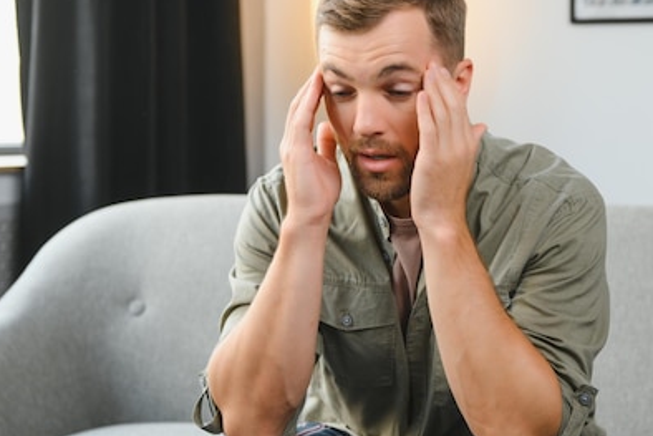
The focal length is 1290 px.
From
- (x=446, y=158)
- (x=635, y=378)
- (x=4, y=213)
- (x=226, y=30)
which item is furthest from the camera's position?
(x=226, y=30)

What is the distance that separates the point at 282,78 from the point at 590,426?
2.44 m

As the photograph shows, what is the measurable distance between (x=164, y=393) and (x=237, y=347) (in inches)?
37.0

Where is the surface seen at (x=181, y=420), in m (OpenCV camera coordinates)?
(-0.29, 0.41, 2.59)

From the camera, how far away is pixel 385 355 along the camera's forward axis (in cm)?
178

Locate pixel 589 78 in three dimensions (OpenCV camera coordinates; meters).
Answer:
(0.73, -0.39, 3.60)

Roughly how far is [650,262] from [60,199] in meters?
1.42

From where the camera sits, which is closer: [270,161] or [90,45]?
[90,45]

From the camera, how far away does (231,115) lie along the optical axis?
3.69m

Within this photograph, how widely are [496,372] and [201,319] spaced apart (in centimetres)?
115

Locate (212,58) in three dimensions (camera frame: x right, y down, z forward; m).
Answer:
(-0.32, -0.45, 3.70)

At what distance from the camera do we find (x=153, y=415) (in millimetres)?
2609

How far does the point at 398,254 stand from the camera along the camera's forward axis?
1.84 meters

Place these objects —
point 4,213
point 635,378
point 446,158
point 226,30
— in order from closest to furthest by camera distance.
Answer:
1. point 446,158
2. point 635,378
3. point 4,213
4. point 226,30

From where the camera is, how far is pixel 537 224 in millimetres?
1708

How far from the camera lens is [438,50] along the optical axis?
174 centimetres

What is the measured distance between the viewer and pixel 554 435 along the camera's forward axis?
155 cm

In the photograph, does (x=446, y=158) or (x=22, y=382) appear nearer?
(x=446, y=158)

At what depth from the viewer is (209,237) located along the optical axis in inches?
104

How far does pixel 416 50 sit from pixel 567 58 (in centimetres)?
199

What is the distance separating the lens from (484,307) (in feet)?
5.16

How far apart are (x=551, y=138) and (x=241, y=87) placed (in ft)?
2.94

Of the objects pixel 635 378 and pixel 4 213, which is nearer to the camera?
pixel 635 378
